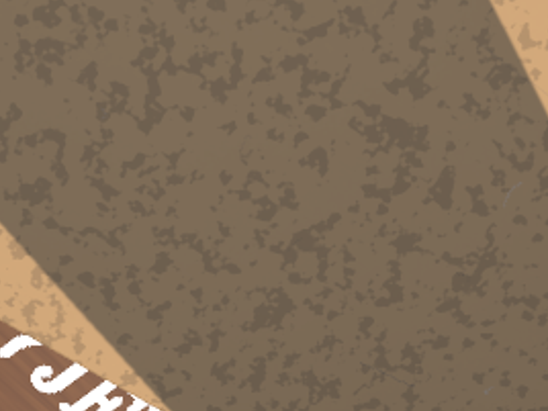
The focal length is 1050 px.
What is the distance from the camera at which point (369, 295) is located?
0.566 ft

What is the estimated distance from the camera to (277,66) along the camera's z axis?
0.154 m

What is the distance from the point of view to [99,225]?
163 millimetres

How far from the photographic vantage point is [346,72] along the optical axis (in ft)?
0.511

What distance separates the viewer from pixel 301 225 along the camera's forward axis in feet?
0.545

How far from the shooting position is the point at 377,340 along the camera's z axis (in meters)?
0.177

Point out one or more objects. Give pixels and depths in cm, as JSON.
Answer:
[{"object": "box", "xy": [371, 109], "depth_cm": 15.9}]

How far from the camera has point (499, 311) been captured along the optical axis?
176 mm

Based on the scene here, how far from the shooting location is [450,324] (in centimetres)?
17.6
